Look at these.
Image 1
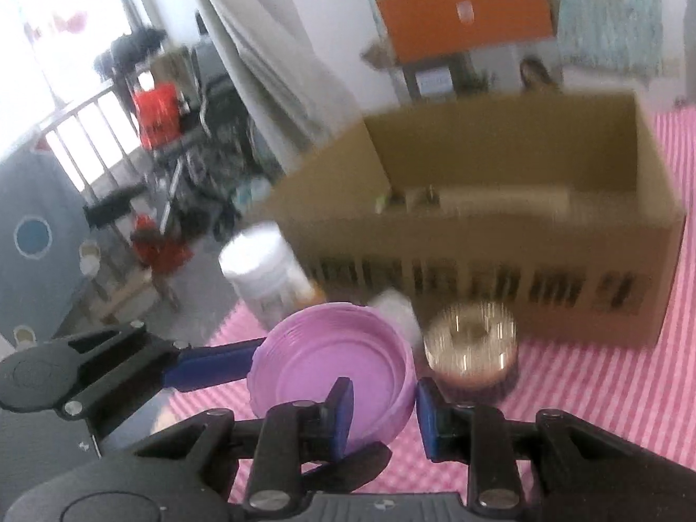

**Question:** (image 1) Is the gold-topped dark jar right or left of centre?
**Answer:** right

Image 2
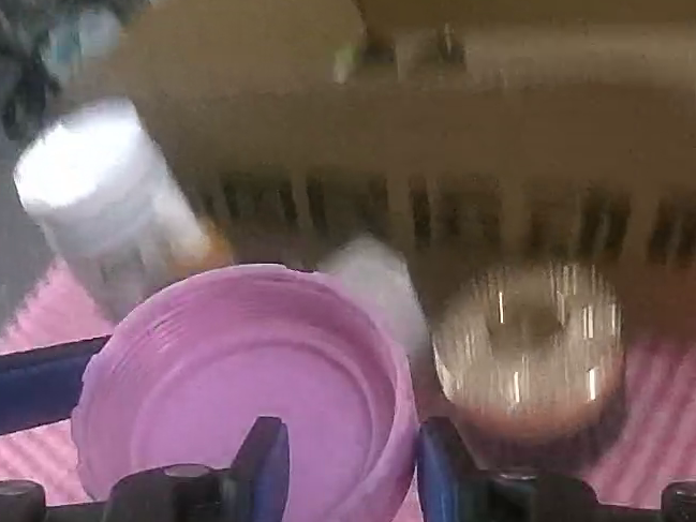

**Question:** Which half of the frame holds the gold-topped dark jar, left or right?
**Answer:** right

